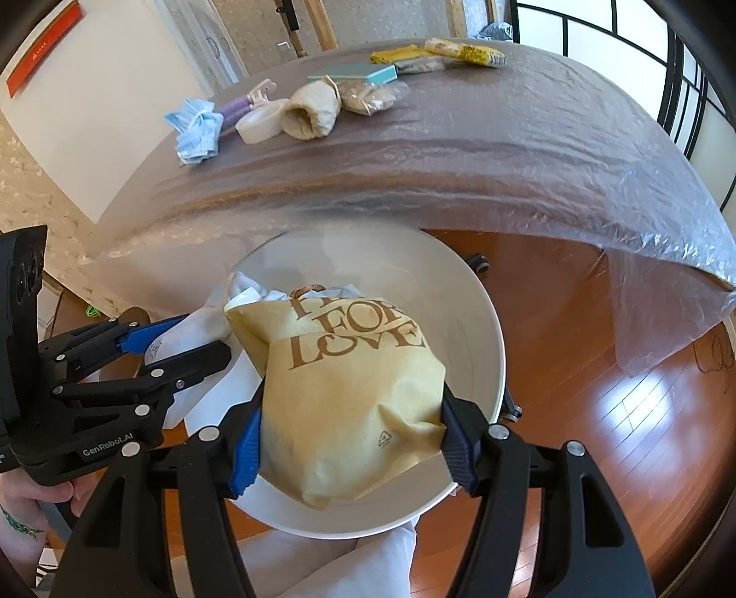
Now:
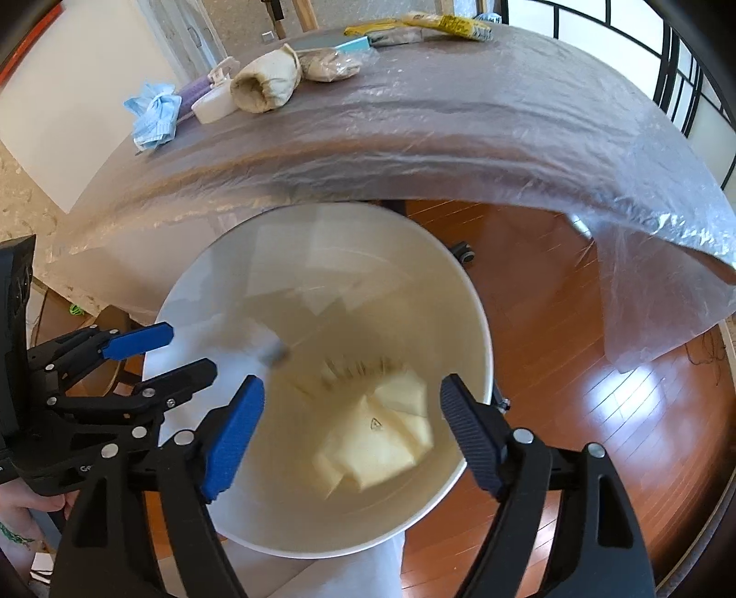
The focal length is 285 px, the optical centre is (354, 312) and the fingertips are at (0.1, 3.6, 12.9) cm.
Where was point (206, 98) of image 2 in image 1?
[248, 118]
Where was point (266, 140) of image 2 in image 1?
[318, 168]
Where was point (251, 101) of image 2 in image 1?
[298, 127]
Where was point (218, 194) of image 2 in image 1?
[279, 214]
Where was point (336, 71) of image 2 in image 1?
[374, 106]
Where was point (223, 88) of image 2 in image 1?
[264, 110]
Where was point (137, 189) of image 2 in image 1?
[188, 201]
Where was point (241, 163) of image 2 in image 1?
[299, 189]
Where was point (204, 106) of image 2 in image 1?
[248, 127]
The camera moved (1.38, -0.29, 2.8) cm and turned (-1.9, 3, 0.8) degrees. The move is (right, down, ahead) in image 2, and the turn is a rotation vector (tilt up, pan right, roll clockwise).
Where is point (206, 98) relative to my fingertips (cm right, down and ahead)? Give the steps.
Same point in image 1: (248, 118)
Lens distortion: too large to triangulate
Estimated depth ~ 14.4 cm
Right of the camera ~ -11.0 cm
Down from the camera ~ -15.9 cm
From the fingertips = (right, down, depth) - fingertips = (-11.0, -15.9, 14.4) - (0.1, 3.6, 12.9) = (-11.1, -19.5, 1.5) cm
Would closing now pinch that exact spot? no
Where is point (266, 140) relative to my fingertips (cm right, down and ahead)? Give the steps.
Same point in image 1: (318, 168)
Lens distortion: too large to triangulate
Estimated depth ~ 11.4 cm
Right of the camera ~ -4.3 cm
Down from the camera ~ -8.3 cm
From the fingertips = (right, down, depth) - fingertips = (-4.3, -8.3, 11.4) - (0.1, 3.6, 12.9) = (-4.4, -11.9, -1.5) cm
Would closing now pinch that exact spot? no
